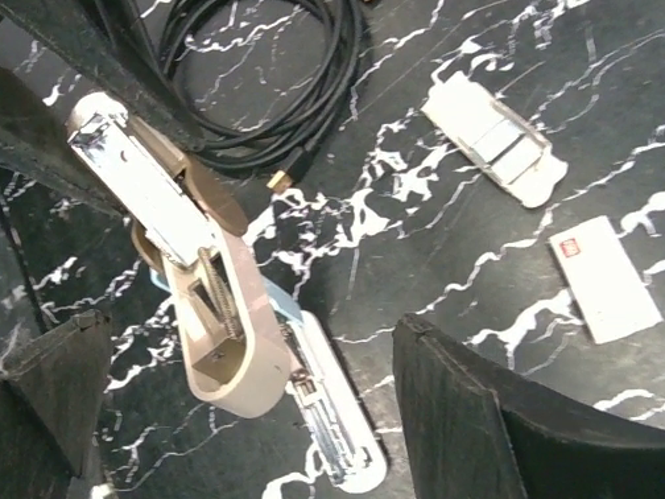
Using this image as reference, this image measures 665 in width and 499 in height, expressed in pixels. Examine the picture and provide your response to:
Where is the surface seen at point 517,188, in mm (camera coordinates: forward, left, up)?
(303, -94, 31)

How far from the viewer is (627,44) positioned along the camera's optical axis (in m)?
0.305

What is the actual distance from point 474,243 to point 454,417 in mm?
225

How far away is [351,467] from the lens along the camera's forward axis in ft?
1.023

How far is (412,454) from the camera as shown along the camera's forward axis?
0.425 ft

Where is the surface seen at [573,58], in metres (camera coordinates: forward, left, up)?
(0.312, -0.125, 0.100)

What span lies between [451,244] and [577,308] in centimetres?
6.9

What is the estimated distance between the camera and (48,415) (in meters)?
0.101

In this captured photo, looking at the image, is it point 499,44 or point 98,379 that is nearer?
point 98,379

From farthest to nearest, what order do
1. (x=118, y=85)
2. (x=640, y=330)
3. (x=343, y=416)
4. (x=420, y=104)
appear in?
(x=420, y=104)
(x=343, y=416)
(x=640, y=330)
(x=118, y=85)

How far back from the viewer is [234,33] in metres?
0.383

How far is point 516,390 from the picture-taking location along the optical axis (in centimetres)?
9.3

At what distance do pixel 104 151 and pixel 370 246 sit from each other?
0.619 ft

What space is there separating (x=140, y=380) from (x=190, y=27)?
0.807ft

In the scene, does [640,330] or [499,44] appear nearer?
[640,330]

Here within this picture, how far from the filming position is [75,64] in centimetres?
14.8

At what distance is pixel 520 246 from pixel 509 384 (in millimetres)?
225

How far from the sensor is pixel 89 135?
0.173m

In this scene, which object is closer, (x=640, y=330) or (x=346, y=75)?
(x=640, y=330)

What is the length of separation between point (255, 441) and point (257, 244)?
0.395ft

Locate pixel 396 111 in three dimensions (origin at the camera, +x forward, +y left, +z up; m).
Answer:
(0.340, -0.036, 0.080)

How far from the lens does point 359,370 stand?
0.328m

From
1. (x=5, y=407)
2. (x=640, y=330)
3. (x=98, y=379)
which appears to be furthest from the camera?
(x=640, y=330)
